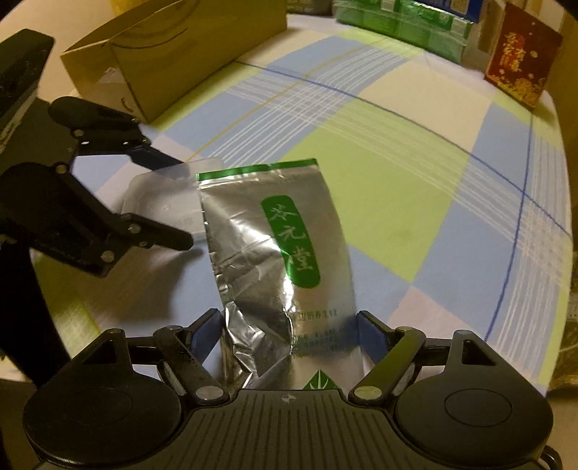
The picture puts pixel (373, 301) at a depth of 16.9 cm.
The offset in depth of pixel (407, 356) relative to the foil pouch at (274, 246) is -5.3 cm.
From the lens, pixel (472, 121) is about 24.9 cm away.
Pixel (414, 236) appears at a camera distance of 18.9 cm.
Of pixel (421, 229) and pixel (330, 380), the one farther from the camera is pixel (421, 229).
